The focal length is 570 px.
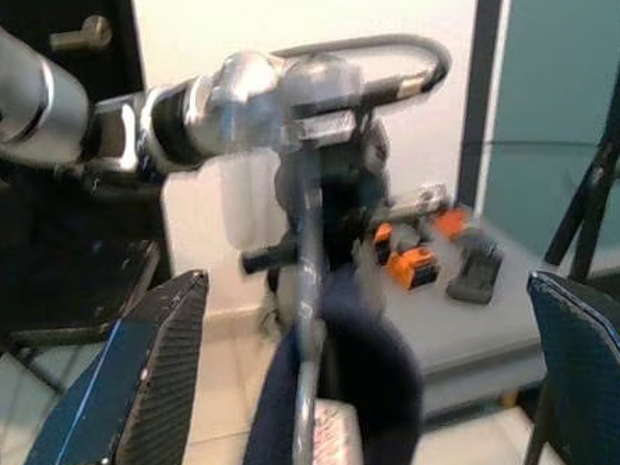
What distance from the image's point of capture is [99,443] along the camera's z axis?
7.0cm

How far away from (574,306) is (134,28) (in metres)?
1.085

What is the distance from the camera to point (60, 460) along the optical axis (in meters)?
0.068

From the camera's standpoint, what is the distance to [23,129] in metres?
0.362

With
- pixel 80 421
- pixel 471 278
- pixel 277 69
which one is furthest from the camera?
pixel 471 278

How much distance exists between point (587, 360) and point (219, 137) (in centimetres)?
33.3

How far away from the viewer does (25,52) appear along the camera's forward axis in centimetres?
35.5

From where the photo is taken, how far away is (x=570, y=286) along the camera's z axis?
0.099 m

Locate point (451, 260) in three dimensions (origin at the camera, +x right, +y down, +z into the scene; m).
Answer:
(0.287, 0.054, 1.147)

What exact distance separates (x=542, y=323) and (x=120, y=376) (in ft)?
0.242

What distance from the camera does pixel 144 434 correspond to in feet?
0.246

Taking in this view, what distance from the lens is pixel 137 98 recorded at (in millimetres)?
435

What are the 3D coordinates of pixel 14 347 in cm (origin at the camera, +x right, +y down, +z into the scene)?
(-49.8, 19.2, 97.4)

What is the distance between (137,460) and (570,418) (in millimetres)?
66

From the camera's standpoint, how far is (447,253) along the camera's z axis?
1.169 meters

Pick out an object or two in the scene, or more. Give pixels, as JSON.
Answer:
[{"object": "hook", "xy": [305, 232]}]

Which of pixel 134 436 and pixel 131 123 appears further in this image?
pixel 131 123

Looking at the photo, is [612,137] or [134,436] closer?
[134,436]
